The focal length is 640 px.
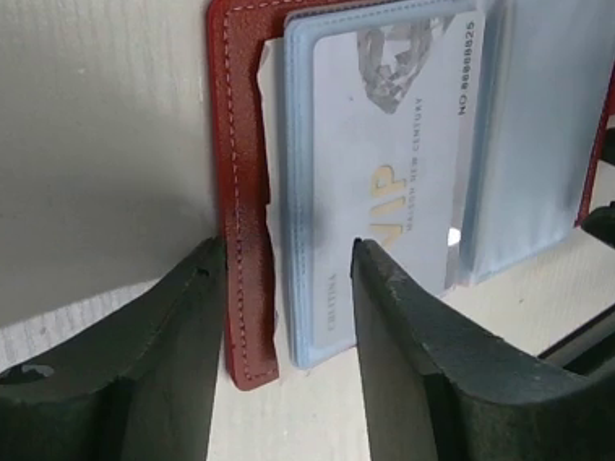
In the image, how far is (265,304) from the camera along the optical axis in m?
0.17

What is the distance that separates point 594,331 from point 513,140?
0.604 feet

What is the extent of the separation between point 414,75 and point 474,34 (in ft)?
0.07

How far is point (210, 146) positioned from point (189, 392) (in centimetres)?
5.6

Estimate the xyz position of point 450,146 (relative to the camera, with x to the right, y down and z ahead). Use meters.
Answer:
(0.039, -0.023, 0.173)

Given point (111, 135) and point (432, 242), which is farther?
point (432, 242)

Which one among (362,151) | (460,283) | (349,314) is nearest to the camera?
(362,151)

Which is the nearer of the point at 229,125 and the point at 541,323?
the point at 229,125

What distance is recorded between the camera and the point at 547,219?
0.22m

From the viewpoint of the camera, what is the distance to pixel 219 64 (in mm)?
127

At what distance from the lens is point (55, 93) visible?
0.11m

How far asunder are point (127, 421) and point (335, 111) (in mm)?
94

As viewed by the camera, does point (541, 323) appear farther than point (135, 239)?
Yes

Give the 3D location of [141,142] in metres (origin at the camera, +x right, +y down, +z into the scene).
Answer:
(-0.033, -0.018, 0.127)

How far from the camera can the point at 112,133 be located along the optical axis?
122mm

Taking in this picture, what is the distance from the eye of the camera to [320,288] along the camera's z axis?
0.17 meters

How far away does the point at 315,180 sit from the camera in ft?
0.49

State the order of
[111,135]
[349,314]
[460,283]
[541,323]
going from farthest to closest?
[541,323], [460,283], [349,314], [111,135]

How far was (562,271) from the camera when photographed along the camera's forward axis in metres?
0.28

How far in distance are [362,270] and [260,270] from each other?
3.6 centimetres

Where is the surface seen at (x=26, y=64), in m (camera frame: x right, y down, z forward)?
(-0.049, -0.029, 0.107)

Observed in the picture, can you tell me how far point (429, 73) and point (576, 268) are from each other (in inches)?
6.48

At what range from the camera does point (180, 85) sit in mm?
127
